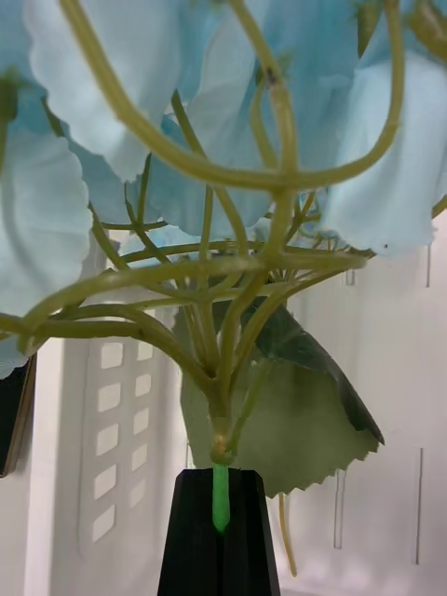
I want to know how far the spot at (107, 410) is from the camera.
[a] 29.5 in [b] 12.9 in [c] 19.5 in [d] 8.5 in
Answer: [d] 8.5 in
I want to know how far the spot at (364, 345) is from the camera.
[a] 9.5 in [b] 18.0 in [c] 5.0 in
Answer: [a] 9.5 in
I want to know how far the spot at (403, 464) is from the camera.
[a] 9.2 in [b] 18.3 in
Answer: [a] 9.2 in
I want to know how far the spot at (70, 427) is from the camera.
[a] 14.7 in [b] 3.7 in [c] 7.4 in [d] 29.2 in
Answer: [c] 7.4 in
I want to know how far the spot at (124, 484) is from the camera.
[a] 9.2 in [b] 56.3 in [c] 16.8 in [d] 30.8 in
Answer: [a] 9.2 in
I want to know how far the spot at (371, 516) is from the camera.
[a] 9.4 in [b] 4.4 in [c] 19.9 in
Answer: [a] 9.4 in
